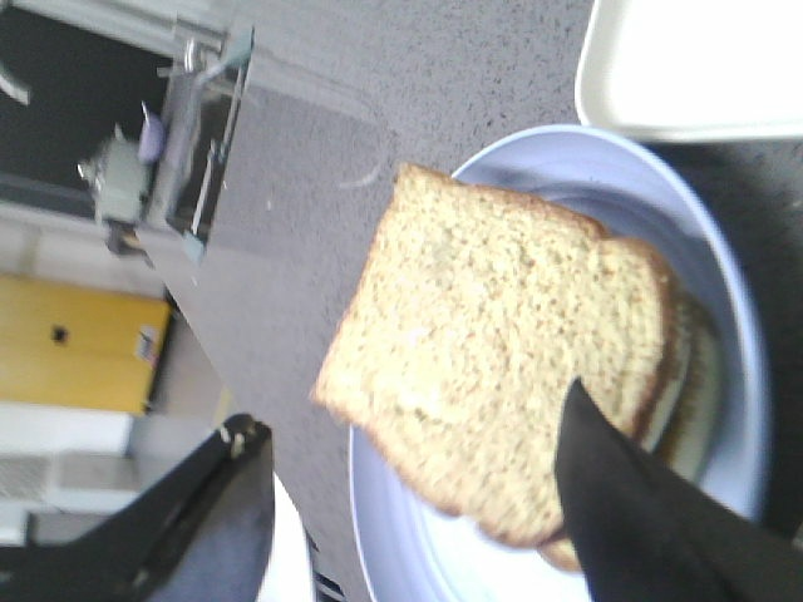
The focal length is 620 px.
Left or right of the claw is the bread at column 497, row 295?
right
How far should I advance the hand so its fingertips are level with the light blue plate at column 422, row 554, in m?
0.130 meters
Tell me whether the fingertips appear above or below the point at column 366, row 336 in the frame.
below
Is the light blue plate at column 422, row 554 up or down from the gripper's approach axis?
down
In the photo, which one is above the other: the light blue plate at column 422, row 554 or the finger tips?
the finger tips
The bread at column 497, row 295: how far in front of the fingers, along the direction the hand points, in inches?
3.6 inches
